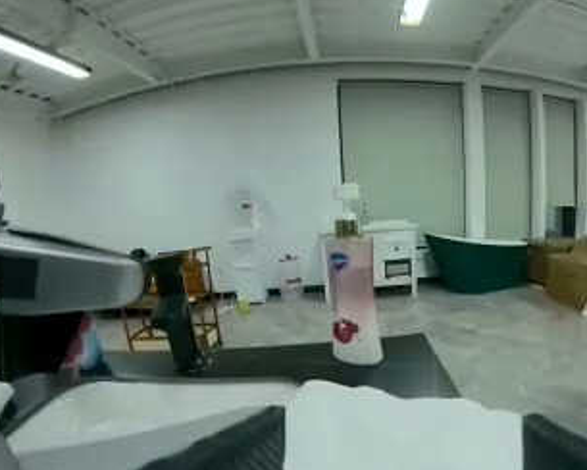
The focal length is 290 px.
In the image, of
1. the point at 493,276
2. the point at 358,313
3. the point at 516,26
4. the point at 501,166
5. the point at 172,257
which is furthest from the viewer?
the point at 501,166

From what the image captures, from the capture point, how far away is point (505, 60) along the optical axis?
8.920 ft

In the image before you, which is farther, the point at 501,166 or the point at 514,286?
the point at 501,166

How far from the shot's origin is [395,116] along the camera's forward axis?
132.87 inches

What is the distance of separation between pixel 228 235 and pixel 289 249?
2.577 feet

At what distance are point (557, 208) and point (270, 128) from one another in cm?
408.4

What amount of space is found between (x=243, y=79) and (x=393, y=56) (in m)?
1.800

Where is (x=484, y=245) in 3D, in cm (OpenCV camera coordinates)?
(191.1, 7.3, 255.3)

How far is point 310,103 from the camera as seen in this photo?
3.468 meters

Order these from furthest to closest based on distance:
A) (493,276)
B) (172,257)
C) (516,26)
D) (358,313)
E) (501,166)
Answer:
(501,166), (493,276), (516,26), (172,257), (358,313)

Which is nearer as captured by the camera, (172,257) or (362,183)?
(172,257)

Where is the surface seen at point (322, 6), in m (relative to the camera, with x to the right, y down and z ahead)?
(0.126, -2.116, 2.451)

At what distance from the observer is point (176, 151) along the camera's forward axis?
12.565 feet

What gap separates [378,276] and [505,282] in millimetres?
1496

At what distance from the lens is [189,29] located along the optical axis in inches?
110.90

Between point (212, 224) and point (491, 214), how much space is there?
3.606 metres

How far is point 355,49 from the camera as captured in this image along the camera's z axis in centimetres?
308.1

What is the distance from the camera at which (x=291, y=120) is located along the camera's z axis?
352.5 centimetres

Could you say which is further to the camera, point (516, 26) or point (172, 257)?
point (516, 26)

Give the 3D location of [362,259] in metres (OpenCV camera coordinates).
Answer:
(0.089, 0.031, 0.377)

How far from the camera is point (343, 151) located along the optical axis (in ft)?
11.526

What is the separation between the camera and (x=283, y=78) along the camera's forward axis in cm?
350.2

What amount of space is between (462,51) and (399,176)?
5.658 ft
